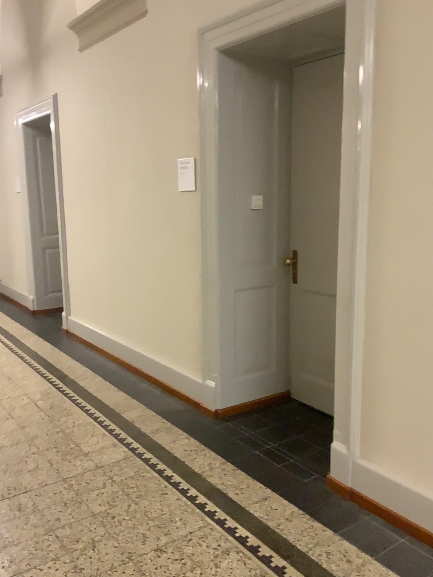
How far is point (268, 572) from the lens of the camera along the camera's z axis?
220cm

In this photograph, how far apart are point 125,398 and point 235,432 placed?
0.95 meters

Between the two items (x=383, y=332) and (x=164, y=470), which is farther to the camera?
(x=164, y=470)

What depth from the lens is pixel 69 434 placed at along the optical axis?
11.3 ft

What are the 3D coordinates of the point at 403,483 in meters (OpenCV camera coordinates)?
(0.84, 0.87, 2.45)

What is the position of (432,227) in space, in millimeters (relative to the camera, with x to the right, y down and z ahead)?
(882, -249, 2215)

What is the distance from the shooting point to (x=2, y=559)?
229 centimetres

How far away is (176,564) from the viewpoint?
225 centimetres

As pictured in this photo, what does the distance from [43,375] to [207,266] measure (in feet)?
6.04

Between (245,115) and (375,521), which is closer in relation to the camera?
(375,521)

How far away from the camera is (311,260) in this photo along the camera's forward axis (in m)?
3.69

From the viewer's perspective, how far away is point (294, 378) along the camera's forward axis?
12.8 feet

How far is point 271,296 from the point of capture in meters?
3.78

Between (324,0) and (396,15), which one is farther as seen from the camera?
(324,0)

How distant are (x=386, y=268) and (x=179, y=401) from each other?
2045 millimetres

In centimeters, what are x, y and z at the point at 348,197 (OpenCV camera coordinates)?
(61, -43, 253)

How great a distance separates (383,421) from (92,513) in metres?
1.44

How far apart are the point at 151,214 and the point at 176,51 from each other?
1186 millimetres

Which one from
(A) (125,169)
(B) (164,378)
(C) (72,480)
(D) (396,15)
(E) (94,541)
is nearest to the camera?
(D) (396,15)

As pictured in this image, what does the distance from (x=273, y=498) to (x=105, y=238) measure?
2990mm

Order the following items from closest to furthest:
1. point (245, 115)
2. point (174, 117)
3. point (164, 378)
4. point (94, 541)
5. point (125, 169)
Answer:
point (94, 541), point (245, 115), point (174, 117), point (164, 378), point (125, 169)

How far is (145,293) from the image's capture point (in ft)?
14.4

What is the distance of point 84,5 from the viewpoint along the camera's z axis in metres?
4.76
